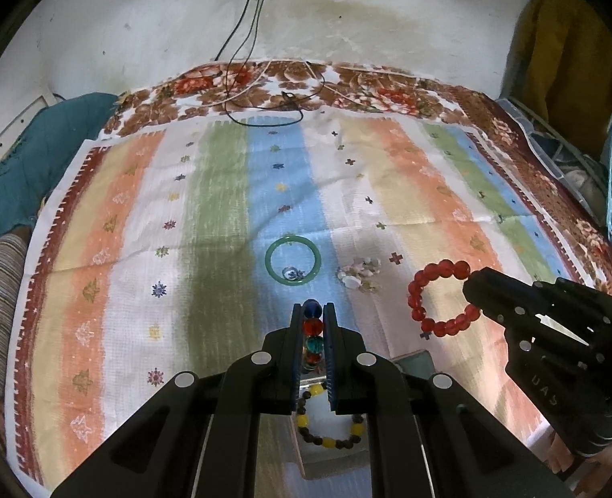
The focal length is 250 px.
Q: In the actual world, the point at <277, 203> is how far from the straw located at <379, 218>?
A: no straw in this image
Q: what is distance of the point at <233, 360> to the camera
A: 10 inches
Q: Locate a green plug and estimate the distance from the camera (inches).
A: not found
